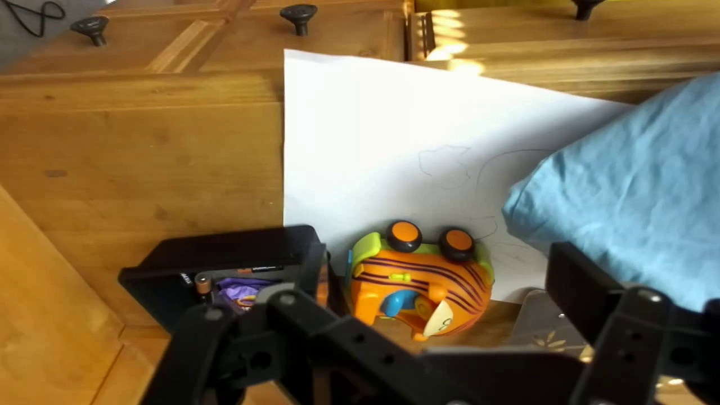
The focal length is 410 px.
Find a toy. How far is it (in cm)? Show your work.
Pixel: (421, 283)
Edges: (349, 271), (490, 292)
Size in pixels = sqrt((490 - 349)**2 + (292 - 271)**2) = 143 px
True size ~ 11.2 cm
Distance = focal length * true size / size in pixels = 410 * 11.2 / 143 = 32.1 cm
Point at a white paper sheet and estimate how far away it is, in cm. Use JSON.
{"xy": [416, 139], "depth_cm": 28.2}
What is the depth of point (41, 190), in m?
0.34
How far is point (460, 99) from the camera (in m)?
0.26
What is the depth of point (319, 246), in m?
0.15
